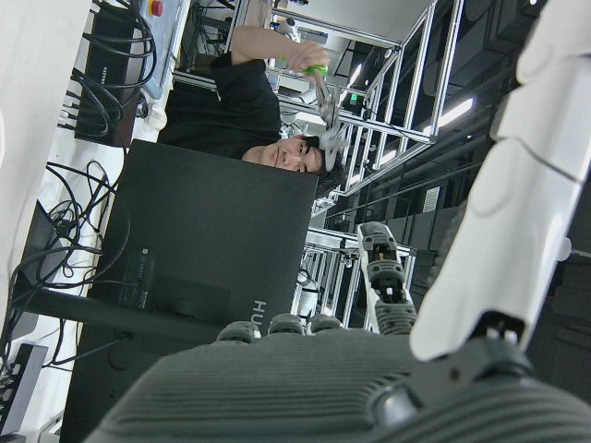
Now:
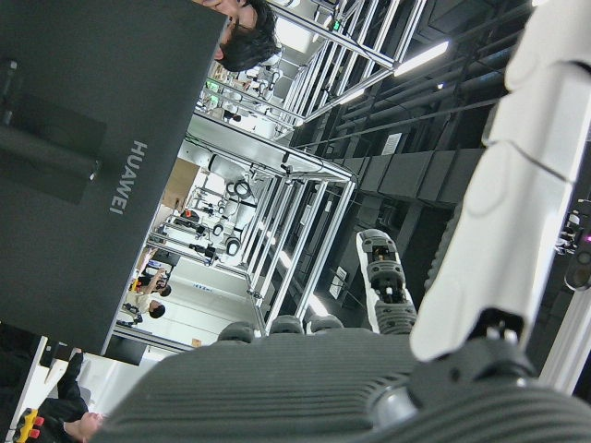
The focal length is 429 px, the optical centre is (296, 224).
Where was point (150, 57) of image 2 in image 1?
[258, 225]
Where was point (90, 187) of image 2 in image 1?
hidden
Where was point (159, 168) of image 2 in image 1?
hidden
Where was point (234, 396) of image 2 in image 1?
on the gripper
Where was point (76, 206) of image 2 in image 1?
hidden
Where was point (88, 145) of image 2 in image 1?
[214, 311]
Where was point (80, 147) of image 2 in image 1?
[208, 314]
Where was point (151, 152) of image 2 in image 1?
[270, 308]
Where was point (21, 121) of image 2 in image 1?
[155, 299]
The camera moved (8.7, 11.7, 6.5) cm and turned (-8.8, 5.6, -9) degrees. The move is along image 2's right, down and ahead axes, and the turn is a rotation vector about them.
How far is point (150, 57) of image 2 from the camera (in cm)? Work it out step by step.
Match in image 1: (258, 225)
Lens distortion: small
Without the rotation = (258, 225) rotated by (8.8, -5.6, 9) degrees = (220, 149)
Shift in y = 149 - 57 = 92 px
Pixels from centre = 149 - 224 = -75 px
Depth = (focal length * move down - pixels from centre * move ahead) / shift = (429 * 11.7 - (-75) * 6.5) / 92 = (5019.3 - (-487.5)) / 92 = 5506.8 / 92 = 59.9 cm
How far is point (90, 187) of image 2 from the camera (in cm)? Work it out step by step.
Match in image 1: hidden, so can't triangulate
Depth ≈ 59.9 cm
